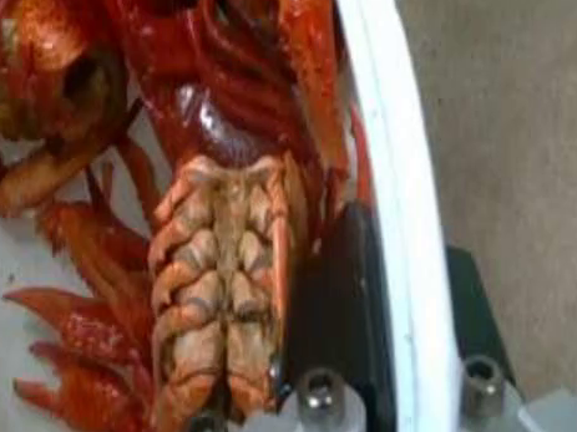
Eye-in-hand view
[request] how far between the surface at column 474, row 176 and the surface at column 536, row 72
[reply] Estimated: 0.114 m.
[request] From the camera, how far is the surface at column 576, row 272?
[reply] 0.677 m or so.
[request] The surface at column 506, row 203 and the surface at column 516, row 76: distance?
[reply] About 0.112 m, straight-line.
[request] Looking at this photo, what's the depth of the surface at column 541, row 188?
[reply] 0.686 m, roughly.
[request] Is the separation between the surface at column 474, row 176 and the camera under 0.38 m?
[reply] Nope.
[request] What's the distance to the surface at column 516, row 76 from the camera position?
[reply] Its depth is about 0.691 m.
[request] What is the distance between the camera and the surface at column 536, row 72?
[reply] About 0.683 m.
